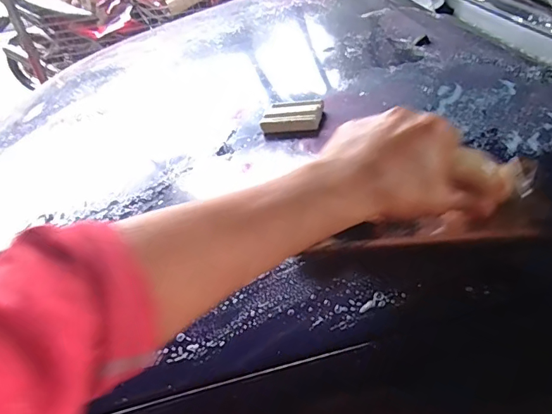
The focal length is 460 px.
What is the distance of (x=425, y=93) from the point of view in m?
0.57

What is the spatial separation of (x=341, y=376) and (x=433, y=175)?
0.584ft

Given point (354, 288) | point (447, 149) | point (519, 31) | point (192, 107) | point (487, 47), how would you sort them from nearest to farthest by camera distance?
point (447, 149), point (354, 288), point (487, 47), point (519, 31), point (192, 107)

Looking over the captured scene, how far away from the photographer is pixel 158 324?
0.26 meters

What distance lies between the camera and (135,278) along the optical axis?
24.6 cm

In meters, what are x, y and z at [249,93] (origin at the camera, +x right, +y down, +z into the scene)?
(-0.055, -0.234, 0.945)

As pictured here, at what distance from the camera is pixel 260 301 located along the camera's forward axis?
0.40 metres

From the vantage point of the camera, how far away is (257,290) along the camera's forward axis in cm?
41.1

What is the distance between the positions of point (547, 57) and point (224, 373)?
0.64m

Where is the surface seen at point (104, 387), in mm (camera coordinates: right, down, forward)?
(-93, 98, 253)

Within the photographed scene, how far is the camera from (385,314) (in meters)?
0.36

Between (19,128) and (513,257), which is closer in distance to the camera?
(513,257)

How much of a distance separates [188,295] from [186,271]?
0.049ft

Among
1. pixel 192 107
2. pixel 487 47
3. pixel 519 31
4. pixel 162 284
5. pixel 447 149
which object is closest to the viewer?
pixel 162 284

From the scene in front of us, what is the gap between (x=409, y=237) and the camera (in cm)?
38.5

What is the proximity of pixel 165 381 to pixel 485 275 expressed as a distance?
0.27 meters

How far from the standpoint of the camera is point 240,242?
0.28 metres

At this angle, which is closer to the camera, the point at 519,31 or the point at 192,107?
the point at 519,31

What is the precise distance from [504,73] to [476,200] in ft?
0.92

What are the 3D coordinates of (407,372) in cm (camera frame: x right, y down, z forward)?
(10.5, 13.2, 36.1)

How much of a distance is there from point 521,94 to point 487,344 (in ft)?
1.04

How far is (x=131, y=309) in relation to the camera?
0.802 feet

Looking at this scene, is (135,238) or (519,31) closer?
(135,238)
